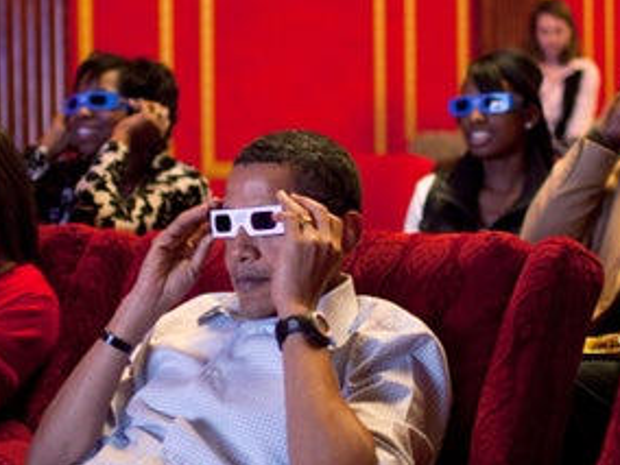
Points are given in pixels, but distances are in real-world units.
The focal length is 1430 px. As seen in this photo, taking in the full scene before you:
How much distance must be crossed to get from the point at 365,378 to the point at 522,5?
5.15 metres

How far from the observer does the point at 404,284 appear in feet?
6.65

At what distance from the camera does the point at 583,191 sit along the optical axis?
2915 mm

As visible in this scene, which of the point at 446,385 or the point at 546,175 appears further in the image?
the point at 546,175

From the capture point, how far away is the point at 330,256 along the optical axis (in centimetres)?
180

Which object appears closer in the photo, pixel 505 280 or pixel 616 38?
pixel 505 280

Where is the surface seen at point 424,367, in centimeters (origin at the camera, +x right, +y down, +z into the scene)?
(15, 17, 184)

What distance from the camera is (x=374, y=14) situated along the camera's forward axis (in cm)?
596

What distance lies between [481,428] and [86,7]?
318 cm

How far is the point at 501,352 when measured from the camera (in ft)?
6.13

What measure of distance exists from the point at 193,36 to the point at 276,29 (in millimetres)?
450

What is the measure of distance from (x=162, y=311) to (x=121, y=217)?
1.38 metres

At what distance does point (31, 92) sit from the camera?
450 centimetres

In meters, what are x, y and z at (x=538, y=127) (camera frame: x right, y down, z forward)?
(0.53, -0.25, 3.39)

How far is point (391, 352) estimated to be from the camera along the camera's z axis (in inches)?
71.7

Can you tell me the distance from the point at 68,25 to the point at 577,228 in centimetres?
224

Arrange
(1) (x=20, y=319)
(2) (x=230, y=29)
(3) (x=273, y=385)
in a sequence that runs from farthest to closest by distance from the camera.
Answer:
1. (2) (x=230, y=29)
2. (1) (x=20, y=319)
3. (3) (x=273, y=385)

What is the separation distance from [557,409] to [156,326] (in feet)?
1.86

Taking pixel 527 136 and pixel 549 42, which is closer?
pixel 527 136

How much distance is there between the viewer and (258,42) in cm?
539

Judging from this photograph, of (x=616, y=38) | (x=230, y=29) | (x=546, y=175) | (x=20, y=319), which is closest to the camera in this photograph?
(x=20, y=319)

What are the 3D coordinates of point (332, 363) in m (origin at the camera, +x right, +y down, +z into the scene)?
(0.03, 0.17, 1.81)

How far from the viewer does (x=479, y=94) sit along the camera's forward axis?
3341mm
